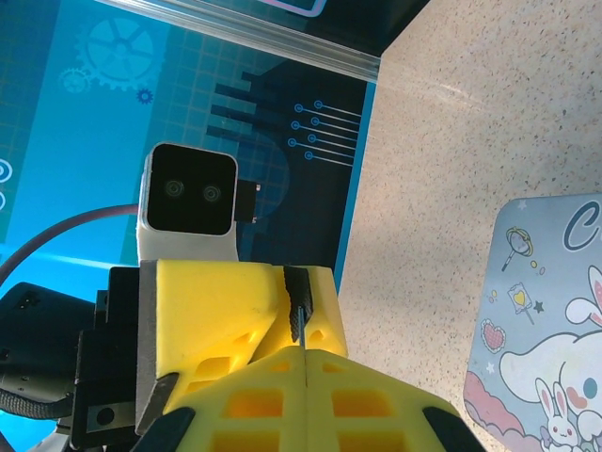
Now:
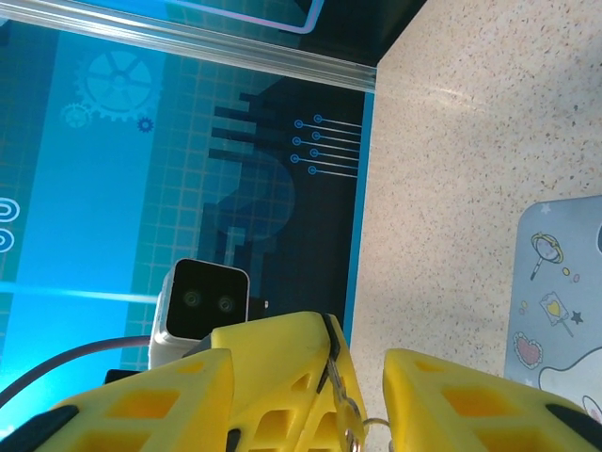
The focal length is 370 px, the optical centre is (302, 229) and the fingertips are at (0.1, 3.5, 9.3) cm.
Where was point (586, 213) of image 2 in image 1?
[557, 211]
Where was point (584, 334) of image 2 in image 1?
[543, 322]
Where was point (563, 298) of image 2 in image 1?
[529, 289]
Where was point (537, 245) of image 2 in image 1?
[511, 238]
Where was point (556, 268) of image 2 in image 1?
[525, 261]
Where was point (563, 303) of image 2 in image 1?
[528, 293]
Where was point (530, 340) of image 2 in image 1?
[496, 326]
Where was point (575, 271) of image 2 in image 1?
[541, 264]
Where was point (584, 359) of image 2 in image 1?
[541, 344]
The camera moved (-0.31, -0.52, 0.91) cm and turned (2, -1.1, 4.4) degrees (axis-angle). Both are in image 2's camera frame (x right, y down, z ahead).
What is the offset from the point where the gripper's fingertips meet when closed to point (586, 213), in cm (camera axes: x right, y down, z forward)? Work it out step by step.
Same point in image 1: (557, 211)
Lens distortion: small
Without the rotation = (557, 211) rotated by (-2, 1.1, -4.4) degrees = (565, 204)
Shift in x = 565 − 586 = -21 px
Pixels from centre = 565 − 302 = 263 px
Depth = (focal length × move right − pixels from centre × move ahead) / shift = (370 × (-0.31) − 263 × 0.91) / (-21) = (-114.7 − 239.33) / (-21) = -354.03 / (-21) = 16.9 cm
Right of the camera ≈ 13.2 cm
Down from the camera ≈ -0.8 cm
Offset = (right, down, depth) − fingertips = (13.2, -0.8, 16.9) − (0.1, 3.5, 9.3) = (13.1, -4.3, 7.6) cm
Would the fingertips close on that exact spot? no
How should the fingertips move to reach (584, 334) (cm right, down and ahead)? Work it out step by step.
Same point in image 1: (543, 322)
Lens distortion: small
Without the rotation = (543, 322) rotated by (-2, 1.1, -4.4) degrees = (563, 318)
Shift in x = 563 − 584 = -21 px
Pixels from centre = 563 − 302 = 261 px
Depth = (focal length × move right − pixels from centre × move ahead) / shift = (370 × (-0.31) − 261 × 0.91) / (-21) = (-114.7 − 237.51) / (-21) = -352.21 / (-21) = 16.8 cm
Right of the camera ≈ 13.0 cm
Down from the camera ≈ 4.8 cm
Offset = (right, down, depth) − fingertips = (13.0, 4.8, 16.8) − (0.1, 3.5, 9.3) = (12.9, 1.3, 7.5) cm
Would the fingertips close on that exact spot? no
